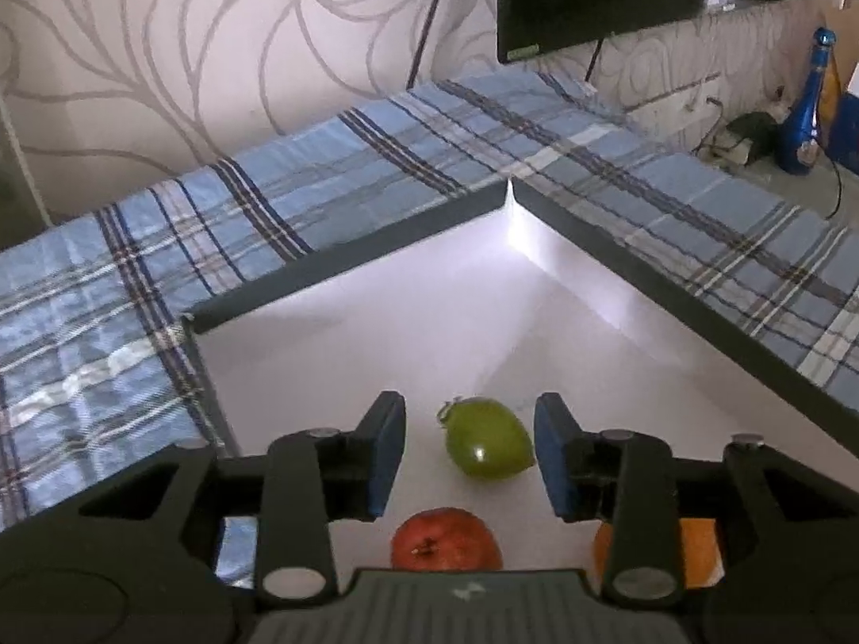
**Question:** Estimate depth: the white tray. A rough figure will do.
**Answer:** about 0.26 m

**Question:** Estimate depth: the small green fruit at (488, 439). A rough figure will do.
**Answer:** about 0.19 m

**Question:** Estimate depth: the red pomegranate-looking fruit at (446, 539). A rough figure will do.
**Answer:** about 0.16 m

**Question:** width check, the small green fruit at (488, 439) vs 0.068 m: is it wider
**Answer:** no

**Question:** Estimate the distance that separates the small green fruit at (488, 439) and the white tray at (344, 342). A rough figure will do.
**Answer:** about 0.09 m

